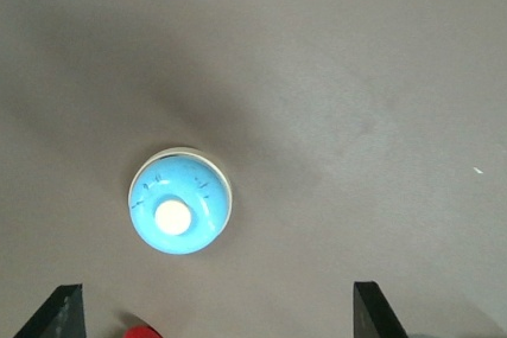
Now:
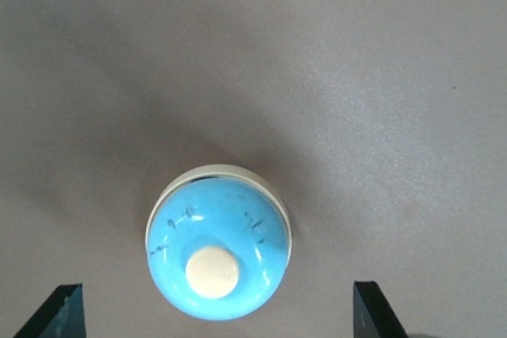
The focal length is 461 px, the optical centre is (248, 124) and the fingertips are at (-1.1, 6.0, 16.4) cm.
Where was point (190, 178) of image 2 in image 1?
[160, 156]
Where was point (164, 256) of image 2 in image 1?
[141, 208]
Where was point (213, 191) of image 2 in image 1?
[174, 164]
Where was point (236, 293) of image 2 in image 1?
[191, 233]
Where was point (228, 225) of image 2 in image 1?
[184, 186]
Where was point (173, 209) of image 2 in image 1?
[147, 176]
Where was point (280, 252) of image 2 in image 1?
[221, 204]
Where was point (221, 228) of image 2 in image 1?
[179, 188]
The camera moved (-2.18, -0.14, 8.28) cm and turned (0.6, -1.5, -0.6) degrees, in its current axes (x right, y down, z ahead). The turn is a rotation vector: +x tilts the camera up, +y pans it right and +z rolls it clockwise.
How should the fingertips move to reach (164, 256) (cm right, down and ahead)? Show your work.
Match in image 1: (141, 208)
Lens distortion: small
Without the rotation = (141, 208) rotated by (-0.6, 1.5, 0.6) degrees = (153, 211)
Shift in y = 211 − 256 = -45 px
Pixels from centre = 211 − 124 = 87 px
Depth = (focal length × move down − pixels from centre × move ahead) / shift = (461 × (-0.14) − 87 × 8.28) / (-45) = (-64.54 − 720.36) / (-45) = -784.9 / (-45) = 17.4 cm
Right of the camera = (x − centre x) × depth / focal length = (164 − 248) × 17.4 / 461 = -3.2 cm
Down from the camera = (y − centre y) × depth / focal length = (256 − 124) × 17.4 / 461 = 5.0 cm
Offset = (right, down, depth) − fingertips = (-3.2, 5.0, 17.4) − (-1.1, 6.0, 16.4) = (-2.1, -1.0, 1.0) cm
Would closing now pinch that exact spot? maybe
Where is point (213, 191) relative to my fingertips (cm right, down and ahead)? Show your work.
Match in image 1: (174, 164)
Lens distortion: small
Without the rotation = (174, 164) rotated by (-0.6, 1.5, 0.6) degrees = (186, 168)
Shift in x = 186 − 213 = -27 px
Pixels from centre = 186 − 248 = -62 px
Depth = (focal length × move right − pixels from centre × move ahead) / shift = (461 × (-2.18) − (-62) × 8.28) / (-27) = (-1004.98 − (-513.36)) / (-27) = -491.62 / (-27) = 18.2 cm
Right of the camera = (x − centre x) × depth / focal length = (213 − 248) × 18.2 / 461 = -1.4 cm
Down from the camera = (y − centre y) × depth / focal length = (191 − 124) × 18.2 / 461 = 2.6 cm
Offset = (right, down, depth) − fingertips = (-1.4, 2.6, 18.2) − (-1.1, 6.0, 16.4) = (-0.3, -3.4, 1.8) cm
Would closing now pinch that exact spot? no
